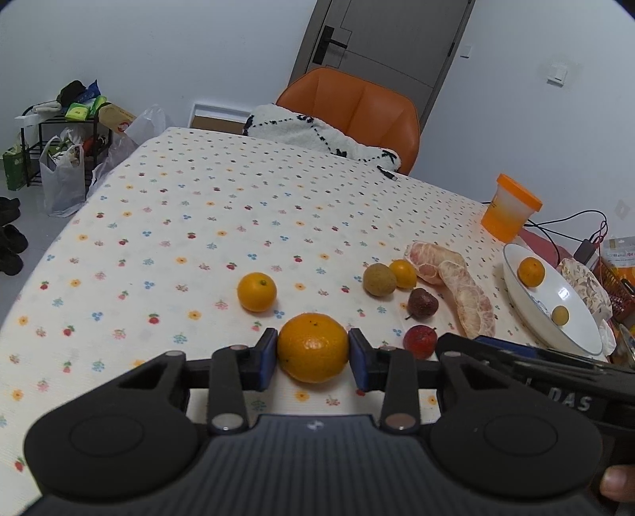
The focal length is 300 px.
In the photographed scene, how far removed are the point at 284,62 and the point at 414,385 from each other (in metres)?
1.671

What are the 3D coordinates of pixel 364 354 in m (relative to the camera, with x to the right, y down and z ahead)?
(0.020, 0.036, 0.115)

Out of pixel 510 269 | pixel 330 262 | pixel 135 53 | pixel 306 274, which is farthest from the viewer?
pixel 135 53

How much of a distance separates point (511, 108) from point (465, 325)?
1327mm

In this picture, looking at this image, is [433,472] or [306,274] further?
[306,274]

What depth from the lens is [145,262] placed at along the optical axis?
0.605 feet

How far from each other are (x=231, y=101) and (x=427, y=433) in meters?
1.702

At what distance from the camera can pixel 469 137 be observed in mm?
1263

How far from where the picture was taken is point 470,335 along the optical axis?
214 millimetres

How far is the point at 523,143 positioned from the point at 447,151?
1.705 feet

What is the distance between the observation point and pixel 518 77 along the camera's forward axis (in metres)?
0.908

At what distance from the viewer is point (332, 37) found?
122.5 centimetres

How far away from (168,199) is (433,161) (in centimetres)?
162.8

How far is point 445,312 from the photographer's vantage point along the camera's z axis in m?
0.245

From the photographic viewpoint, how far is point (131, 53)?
1.055 meters

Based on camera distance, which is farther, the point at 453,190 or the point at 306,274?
the point at 453,190

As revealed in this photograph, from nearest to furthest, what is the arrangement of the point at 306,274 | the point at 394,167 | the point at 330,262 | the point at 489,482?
the point at 489,482
the point at 306,274
the point at 330,262
the point at 394,167

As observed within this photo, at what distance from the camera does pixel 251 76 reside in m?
1.324

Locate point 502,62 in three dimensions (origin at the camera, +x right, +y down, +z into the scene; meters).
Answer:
(0.934, -1.012, 0.986)

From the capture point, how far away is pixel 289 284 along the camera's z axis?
215mm

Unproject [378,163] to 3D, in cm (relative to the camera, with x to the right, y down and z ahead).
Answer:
(18.4, -29.5, 80.7)

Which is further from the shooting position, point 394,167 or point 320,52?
point 320,52

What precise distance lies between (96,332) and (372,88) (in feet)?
3.338
